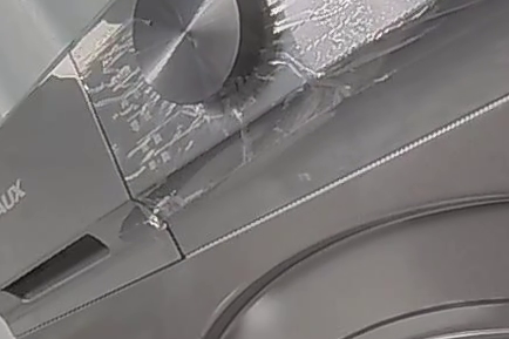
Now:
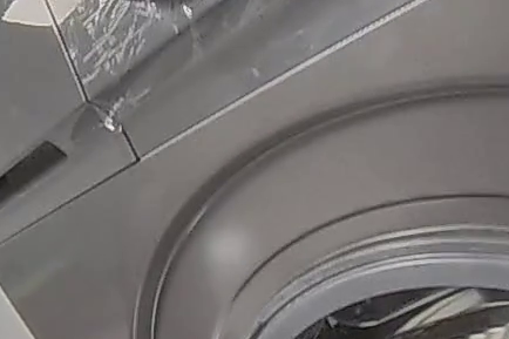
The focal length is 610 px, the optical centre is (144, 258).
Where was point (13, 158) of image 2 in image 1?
[53, 248]
